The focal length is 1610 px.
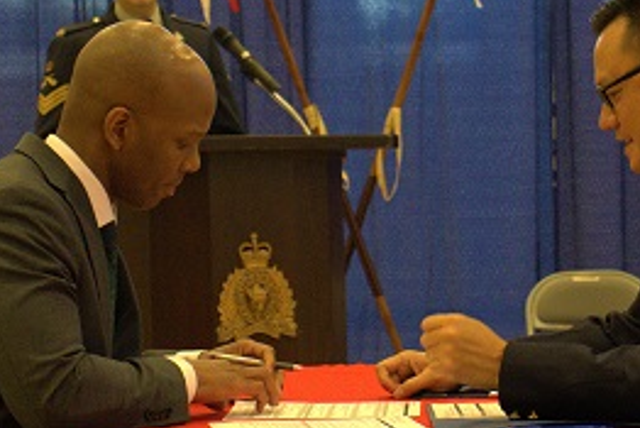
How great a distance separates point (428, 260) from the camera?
6619 millimetres

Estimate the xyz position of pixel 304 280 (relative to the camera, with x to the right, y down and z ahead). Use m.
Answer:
(-0.04, 0.17, 4.21)

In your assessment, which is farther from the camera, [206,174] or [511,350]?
[206,174]

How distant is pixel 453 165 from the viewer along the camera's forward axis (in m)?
6.59

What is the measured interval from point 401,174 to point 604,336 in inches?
159

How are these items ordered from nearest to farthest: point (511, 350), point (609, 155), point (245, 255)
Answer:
point (511, 350)
point (245, 255)
point (609, 155)

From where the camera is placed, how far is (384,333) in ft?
21.6

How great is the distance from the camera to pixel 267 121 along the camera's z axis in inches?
255

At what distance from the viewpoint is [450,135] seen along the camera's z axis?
21.6 feet

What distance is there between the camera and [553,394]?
6.30 ft

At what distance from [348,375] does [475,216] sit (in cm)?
401

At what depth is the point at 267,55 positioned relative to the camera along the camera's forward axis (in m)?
6.54

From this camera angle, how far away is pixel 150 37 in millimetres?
2142

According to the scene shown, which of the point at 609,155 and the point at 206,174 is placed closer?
the point at 206,174

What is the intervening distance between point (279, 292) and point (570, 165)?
103 inches

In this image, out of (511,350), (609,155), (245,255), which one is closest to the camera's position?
(511,350)

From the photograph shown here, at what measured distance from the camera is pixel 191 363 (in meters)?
2.08

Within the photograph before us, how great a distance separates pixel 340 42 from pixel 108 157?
176 inches

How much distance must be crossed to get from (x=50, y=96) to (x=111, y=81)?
2.60 metres

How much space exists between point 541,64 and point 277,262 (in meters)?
2.66

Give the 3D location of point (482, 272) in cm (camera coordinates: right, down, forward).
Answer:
(67, 24, 662)

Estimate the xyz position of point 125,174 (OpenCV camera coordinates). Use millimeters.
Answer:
(-263, -53, 2189)

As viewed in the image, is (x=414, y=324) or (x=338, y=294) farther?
(x=414, y=324)
